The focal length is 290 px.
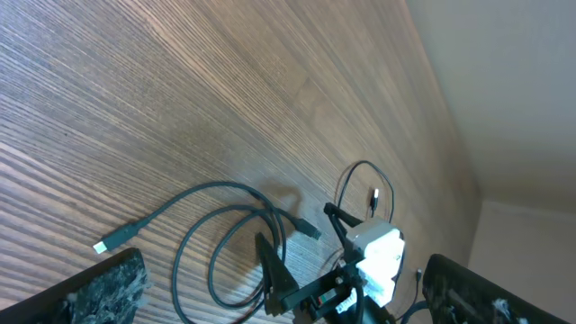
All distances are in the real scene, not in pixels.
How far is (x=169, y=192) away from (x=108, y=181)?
0.048m

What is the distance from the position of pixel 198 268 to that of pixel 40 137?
16.6cm

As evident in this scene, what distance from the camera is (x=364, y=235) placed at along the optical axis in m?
0.239

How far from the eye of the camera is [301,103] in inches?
13.90

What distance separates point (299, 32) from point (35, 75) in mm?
254

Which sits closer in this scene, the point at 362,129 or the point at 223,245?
the point at 223,245

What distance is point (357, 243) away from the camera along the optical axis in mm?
230

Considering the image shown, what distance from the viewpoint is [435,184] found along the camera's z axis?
2.257ft

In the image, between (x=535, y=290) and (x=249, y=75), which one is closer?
(x=249, y=75)

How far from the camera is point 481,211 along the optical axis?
1.021 m

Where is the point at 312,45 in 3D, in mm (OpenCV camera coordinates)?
(30, -145, 359)

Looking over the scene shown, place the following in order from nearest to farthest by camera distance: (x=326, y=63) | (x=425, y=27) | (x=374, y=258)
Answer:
(x=374, y=258) → (x=326, y=63) → (x=425, y=27)

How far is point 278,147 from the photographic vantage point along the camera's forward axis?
33.5 centimetres

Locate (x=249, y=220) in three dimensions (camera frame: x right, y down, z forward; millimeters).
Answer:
(-42, 63, 315)

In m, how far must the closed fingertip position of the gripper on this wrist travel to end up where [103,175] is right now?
0.184

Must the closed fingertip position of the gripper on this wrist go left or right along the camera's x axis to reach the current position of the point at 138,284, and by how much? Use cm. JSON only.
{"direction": "left", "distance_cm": 4.6}

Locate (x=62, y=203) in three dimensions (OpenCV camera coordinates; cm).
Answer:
(-15.7, 2.8, 20.0)

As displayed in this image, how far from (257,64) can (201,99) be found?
0.252ft

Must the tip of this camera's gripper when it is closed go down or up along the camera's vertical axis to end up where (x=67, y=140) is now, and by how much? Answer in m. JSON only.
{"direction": "up", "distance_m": 0.049}

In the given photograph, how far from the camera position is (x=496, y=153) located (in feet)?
2.567

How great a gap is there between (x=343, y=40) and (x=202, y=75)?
0.223m

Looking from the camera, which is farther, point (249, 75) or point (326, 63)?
point (326, 63)

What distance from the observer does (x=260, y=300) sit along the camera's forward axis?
336 millimetres

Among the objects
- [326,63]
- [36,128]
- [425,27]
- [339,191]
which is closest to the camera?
[36,128]

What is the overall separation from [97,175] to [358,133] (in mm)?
343

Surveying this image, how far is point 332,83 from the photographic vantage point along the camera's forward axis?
1.286 feet

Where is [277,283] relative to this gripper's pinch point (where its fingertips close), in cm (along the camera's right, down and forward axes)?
(-0.9, 7.4, 16.5)
